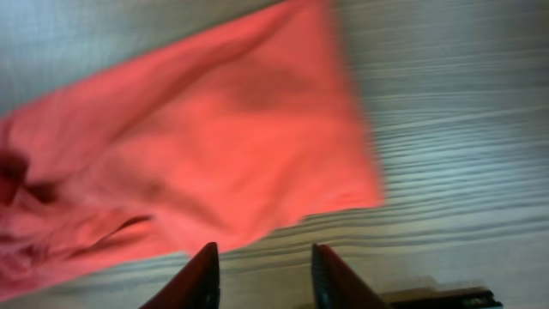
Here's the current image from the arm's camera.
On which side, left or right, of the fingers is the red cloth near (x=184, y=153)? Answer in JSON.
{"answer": "left"}
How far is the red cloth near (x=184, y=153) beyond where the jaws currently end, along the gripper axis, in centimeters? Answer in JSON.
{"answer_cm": 13.7}
